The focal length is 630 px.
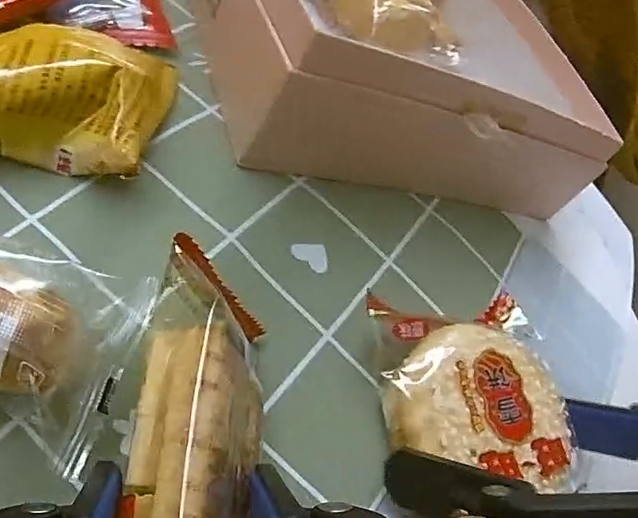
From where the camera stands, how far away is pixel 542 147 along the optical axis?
289mm

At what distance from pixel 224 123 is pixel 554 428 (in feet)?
0.576

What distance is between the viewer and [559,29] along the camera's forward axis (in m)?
0.609

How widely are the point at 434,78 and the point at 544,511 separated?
0.160 m

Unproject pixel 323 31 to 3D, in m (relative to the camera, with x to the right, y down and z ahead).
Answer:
(0.004, -0.077, 0.206)

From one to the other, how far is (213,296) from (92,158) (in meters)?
0.081

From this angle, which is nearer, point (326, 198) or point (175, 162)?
point (175, 162)

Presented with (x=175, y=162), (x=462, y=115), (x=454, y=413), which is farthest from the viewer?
(x=462, y=115)

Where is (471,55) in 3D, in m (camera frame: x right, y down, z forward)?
(0.106, -0.136, 0.403)

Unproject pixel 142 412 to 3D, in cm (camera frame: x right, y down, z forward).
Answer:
(-3.8, 3.4, 13.2)

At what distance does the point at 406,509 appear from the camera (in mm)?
197

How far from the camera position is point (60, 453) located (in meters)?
0.151

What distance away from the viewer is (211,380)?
0.138m

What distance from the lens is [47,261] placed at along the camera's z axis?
0.598 ft

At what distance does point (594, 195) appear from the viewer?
41.2 cm

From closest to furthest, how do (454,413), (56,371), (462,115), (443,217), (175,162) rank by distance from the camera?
(56,371)
(454,413)
(175,162)
(462,115)
(443,217)

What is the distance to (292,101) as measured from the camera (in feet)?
0.740

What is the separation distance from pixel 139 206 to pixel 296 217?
0.062 metres

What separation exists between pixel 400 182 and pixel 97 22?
149 millimetres

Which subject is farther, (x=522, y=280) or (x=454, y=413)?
(x=522, y=280)

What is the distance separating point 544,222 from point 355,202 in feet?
0.453

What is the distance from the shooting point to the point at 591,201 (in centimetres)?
40.3

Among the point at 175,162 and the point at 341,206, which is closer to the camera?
the point at 175,162
